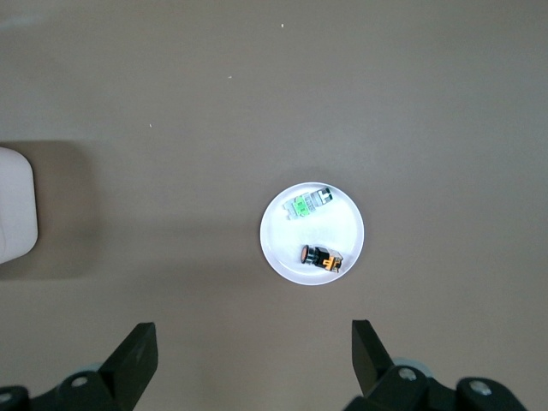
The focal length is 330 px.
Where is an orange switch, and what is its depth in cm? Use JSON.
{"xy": [323, 258], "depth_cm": 57.3}
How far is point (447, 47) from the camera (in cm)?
57.6
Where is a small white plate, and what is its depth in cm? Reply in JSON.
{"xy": [342, 232], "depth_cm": 60.1}
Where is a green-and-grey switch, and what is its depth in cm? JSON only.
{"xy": [307, 205], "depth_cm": 57.3}
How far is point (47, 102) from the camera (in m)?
0.60
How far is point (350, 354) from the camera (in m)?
0.62
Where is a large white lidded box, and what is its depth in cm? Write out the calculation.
Location: (15, 215)
Edges: (19, 153), (19, 257)
Size in pixels = 257 - 153 = 104 px
Actual size ~ 18.2 cm
Distance = focal length * actual size / size in pixels = 330 * 18.2 / 104 = 57.8 cm
